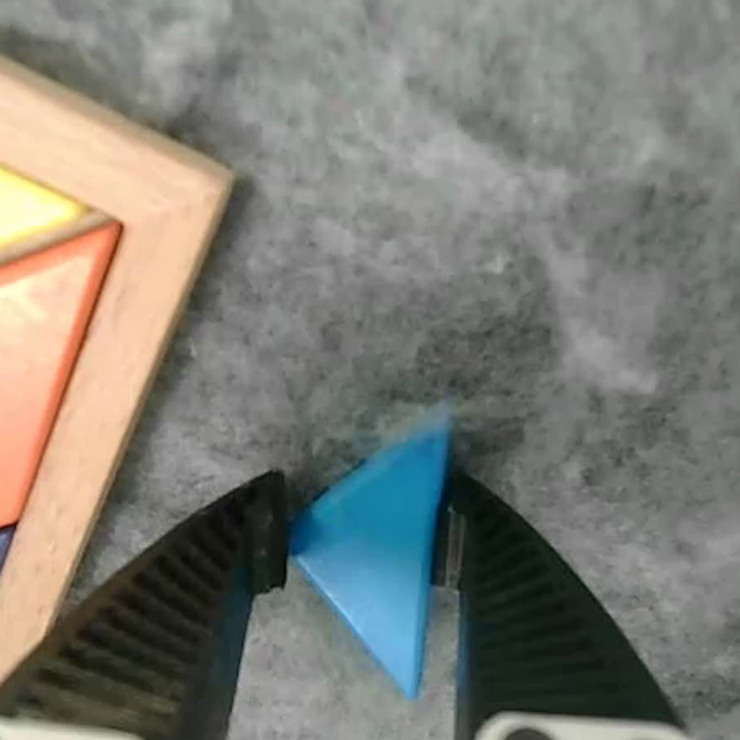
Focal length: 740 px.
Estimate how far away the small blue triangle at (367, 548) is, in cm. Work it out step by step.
Real size ≈ 2.2 cm
Endpoints: (291, 539), (432, 556)
Size in the image = √((432 - 291)² + (556 - 539)²) = 142 px
Depth = focal length · real size / size in the image = 740 · 2.2 / 142 = 11.5 cm
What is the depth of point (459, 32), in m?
0.092
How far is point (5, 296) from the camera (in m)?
0.098
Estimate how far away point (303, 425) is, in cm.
11.6
